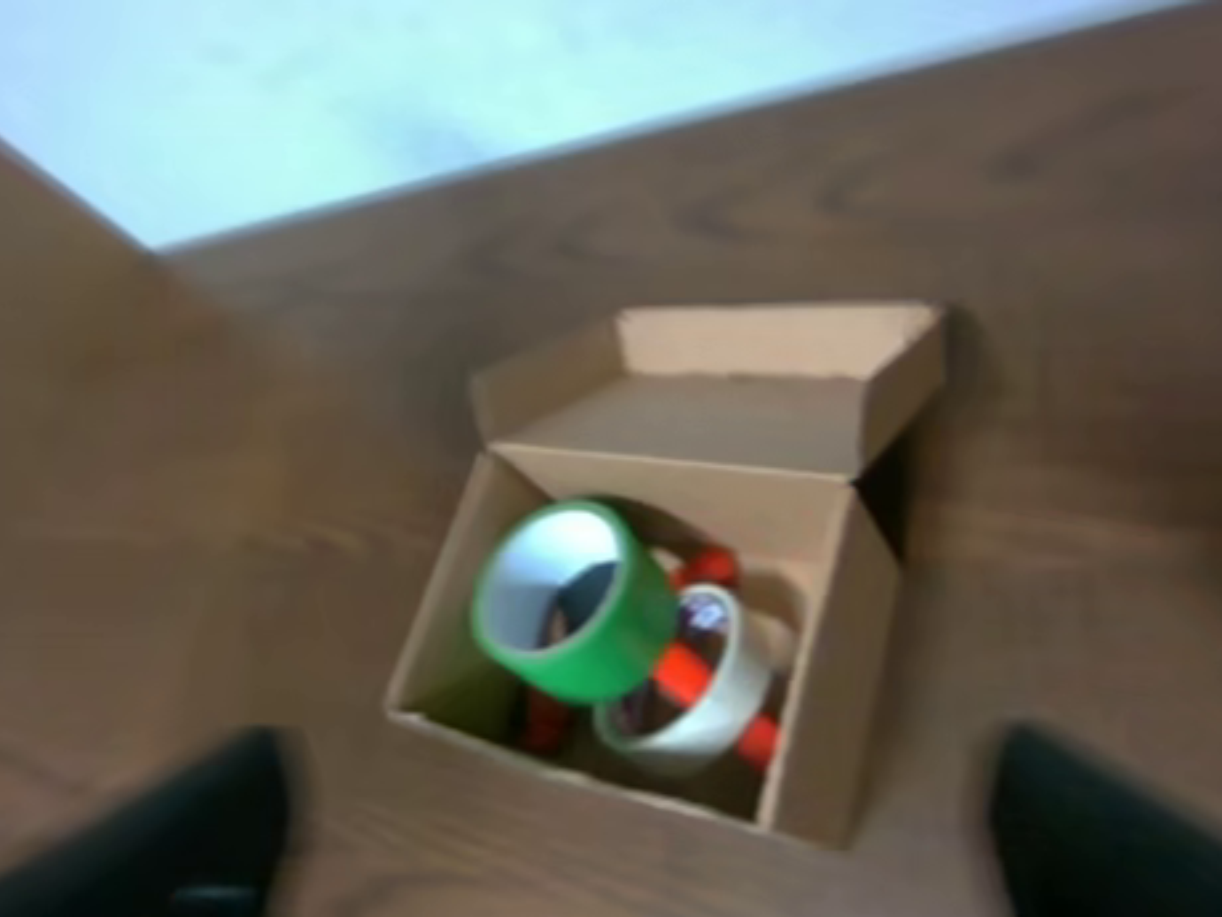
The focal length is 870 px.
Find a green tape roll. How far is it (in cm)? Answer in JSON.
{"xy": [575, 535], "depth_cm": 41.7}
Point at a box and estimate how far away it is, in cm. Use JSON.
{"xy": [710, 413], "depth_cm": 43.5}
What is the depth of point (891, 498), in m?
0.437
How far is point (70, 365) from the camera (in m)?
0.922
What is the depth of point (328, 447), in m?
0.669
